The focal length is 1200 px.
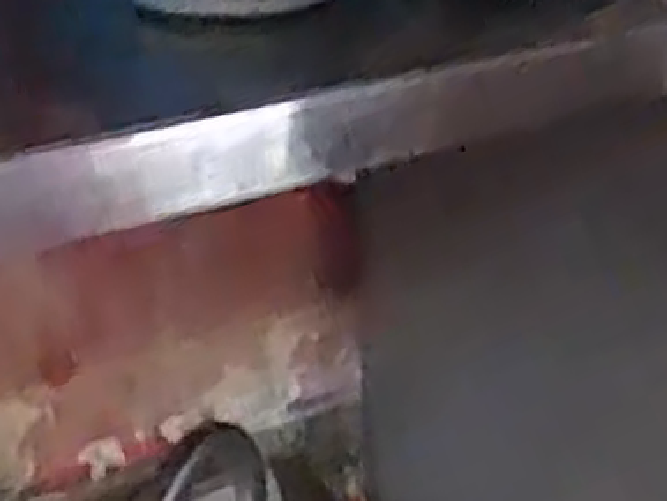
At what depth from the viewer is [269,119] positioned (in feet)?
2.33

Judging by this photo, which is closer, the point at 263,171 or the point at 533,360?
the point at 533,360

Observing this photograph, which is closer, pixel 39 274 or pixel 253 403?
pixel 39 274

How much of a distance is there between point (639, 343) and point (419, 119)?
0.18 metres

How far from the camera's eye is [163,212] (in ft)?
2.37

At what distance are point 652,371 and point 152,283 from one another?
1.059ft

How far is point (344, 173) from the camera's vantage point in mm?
714

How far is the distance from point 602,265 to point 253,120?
247 mm

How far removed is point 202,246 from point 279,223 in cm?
5.2

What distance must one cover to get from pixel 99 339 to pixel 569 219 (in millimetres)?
313

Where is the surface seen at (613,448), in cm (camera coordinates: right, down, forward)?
(13.4, 9.5, 58.3)

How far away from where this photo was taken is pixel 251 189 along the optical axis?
72.6cm

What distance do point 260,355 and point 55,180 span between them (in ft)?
0.62

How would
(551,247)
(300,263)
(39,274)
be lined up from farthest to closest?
(300,263) → (39,274) → (551,247)

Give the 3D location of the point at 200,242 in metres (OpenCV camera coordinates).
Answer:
(-0.083, -0.005, 0.743)

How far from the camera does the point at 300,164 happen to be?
0.72 metres

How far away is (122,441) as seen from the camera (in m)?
0.77

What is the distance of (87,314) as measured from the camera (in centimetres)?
73.0

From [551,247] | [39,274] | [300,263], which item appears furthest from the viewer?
[300,263]

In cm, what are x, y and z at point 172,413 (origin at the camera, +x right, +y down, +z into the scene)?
(-10.4, 10.5, 77.9)

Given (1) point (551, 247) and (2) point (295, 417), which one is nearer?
(1) point (551, 247)

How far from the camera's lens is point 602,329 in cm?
57.2

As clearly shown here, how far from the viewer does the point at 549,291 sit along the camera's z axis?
1.968 ft
